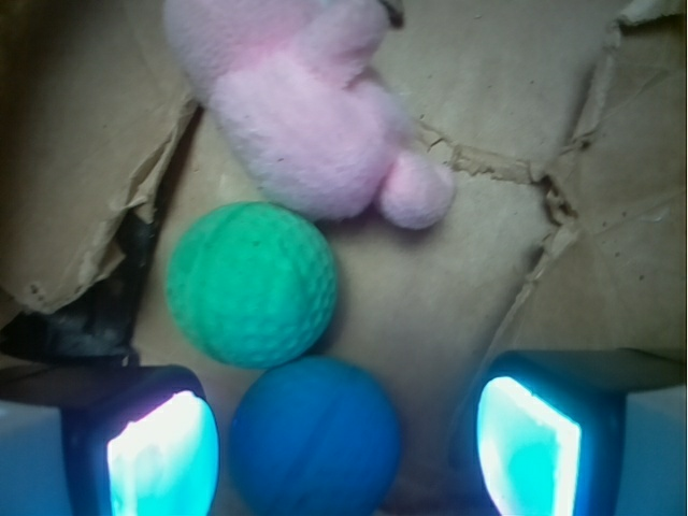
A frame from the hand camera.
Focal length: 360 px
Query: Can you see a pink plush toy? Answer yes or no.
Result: Yes.
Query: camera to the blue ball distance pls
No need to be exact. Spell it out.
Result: Seventy-five millimetres.
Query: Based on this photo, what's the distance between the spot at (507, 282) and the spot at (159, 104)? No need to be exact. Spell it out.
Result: One hundred seventeen millimetres.
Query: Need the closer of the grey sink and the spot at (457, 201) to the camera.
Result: No grey sink in this image.
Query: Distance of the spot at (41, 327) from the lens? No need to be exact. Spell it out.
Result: One hundred eight millimetres.
